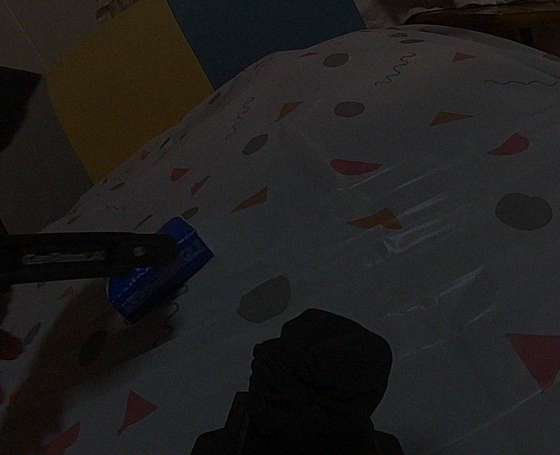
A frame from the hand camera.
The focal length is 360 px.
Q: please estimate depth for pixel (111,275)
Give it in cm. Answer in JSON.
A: {"answer_cm": 15}
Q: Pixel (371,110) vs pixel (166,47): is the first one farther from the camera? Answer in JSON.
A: {"answer": false}
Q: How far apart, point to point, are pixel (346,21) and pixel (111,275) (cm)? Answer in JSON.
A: {"answer_cm": 80}
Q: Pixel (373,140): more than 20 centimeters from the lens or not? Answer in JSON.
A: {"answer": true}
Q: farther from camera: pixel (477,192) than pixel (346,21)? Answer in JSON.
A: {"answer": false}
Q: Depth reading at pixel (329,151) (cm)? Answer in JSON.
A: {"answer_cm": 28}
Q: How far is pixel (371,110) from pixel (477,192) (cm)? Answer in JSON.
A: {"answer_cm": 15}
